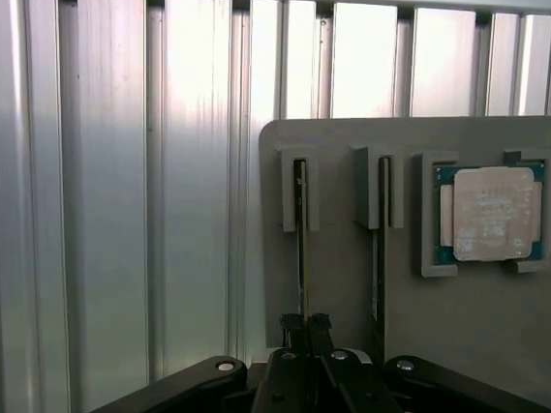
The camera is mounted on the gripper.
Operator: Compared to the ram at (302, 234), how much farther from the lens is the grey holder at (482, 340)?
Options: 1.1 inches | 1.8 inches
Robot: 1.1 inches
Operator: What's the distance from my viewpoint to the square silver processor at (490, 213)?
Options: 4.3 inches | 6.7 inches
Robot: 6.7 inches
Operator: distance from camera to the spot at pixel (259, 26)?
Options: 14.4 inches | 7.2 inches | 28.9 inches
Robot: 7.2 inches
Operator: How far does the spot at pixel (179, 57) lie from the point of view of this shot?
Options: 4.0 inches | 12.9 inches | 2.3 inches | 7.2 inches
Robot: 7.2 inches
